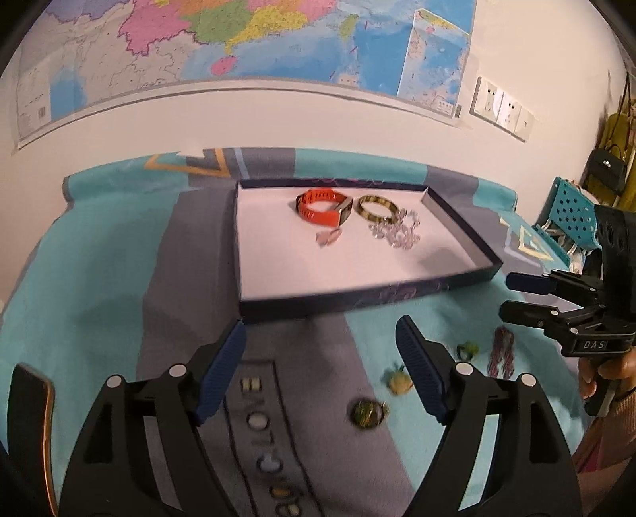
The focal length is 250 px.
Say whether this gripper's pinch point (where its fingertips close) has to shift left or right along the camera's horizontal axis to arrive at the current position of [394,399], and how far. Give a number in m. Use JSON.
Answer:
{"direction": "right", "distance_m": 0.053}

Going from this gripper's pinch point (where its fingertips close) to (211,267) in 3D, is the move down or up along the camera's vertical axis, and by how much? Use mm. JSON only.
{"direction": "up", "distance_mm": 25}

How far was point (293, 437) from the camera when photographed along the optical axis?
0.393 ft

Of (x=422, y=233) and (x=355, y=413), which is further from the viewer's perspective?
(x=422, y=233)

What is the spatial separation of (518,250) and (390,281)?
303mm

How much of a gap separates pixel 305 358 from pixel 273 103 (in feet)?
1.10

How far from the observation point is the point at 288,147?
357 mm

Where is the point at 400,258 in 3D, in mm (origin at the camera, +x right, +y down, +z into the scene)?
(89, 2, 261)

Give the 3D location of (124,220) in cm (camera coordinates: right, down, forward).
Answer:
(-25.4, -4.7, 24.0)

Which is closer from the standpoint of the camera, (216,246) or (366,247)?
(216,246)

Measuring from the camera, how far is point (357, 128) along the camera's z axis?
0.36 m

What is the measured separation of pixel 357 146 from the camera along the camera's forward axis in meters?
0.38

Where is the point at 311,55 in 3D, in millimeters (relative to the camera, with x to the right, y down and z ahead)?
(-13, -291, 265)

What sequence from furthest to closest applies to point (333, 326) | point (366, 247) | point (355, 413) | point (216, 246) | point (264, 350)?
point (366, 247), point (216, 246), point (333, 326), point (264, 350), point (355, 413)

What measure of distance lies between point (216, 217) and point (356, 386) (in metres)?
0.23

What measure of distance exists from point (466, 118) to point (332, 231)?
1.307 feet

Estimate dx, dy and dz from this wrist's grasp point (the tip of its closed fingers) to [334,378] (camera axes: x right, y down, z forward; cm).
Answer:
(1.1, 5.0, 2.5)

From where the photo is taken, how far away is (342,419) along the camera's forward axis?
13.3 centimetres

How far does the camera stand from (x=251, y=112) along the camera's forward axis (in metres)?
0.31

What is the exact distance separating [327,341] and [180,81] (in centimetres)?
38.3

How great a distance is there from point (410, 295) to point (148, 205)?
34.2cm

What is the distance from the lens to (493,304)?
0.23 m

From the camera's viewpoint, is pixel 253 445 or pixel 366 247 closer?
pixel 253 445

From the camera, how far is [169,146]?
301mm

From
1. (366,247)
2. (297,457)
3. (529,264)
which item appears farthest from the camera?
(529,264)

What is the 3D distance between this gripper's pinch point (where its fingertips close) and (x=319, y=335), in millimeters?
56

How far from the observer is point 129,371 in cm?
12.1
